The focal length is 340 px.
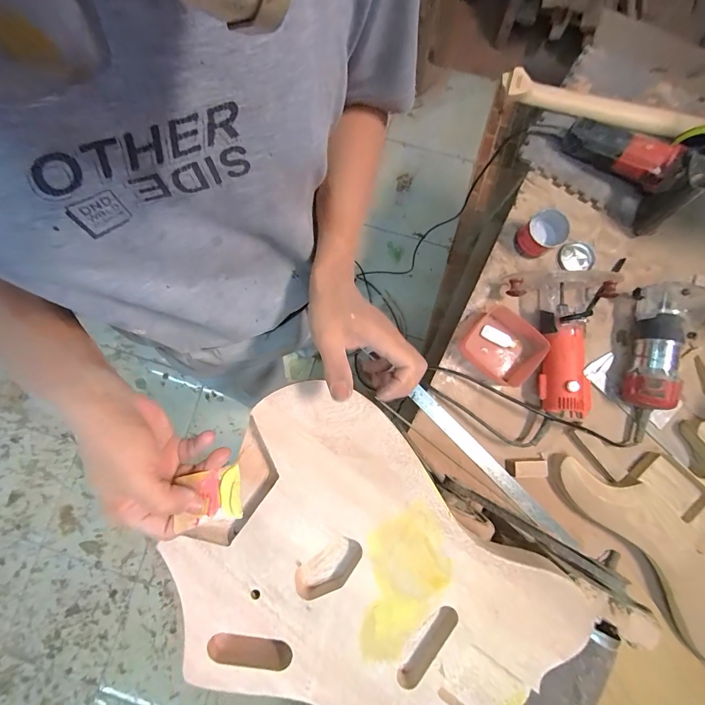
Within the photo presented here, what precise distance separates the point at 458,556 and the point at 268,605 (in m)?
0.19

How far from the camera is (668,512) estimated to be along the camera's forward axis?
1.929ft

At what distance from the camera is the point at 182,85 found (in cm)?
17.0

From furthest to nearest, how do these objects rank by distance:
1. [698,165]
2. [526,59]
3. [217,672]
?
[526,59]
[698,165]
[217,672]

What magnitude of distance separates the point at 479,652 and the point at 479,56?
73.21 inches

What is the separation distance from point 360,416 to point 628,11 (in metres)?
1.58

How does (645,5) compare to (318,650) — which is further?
(645,5)

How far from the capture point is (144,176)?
0.646 feet

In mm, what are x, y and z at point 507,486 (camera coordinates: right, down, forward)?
(283, 246, 628)

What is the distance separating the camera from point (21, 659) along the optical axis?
119.6 cm

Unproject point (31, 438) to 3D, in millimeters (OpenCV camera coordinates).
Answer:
(-1248, 337, 1336)

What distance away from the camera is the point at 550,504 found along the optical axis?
0.64 m

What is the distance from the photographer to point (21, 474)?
51.54 inches

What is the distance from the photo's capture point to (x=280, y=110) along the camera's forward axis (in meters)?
0.21

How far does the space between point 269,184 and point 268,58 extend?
3.08 inches

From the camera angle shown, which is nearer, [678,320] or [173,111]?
[173,111]

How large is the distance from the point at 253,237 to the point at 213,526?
281mm

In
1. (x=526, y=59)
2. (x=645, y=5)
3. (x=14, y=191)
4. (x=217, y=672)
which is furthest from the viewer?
(x=526, y=59)

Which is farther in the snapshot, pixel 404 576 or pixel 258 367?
pixel 258 367

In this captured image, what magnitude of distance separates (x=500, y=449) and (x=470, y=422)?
0.241ft

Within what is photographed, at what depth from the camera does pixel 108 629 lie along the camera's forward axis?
1238mm

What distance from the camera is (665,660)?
0.57 m

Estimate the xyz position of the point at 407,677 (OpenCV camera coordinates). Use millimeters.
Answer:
(53, 312, 330)
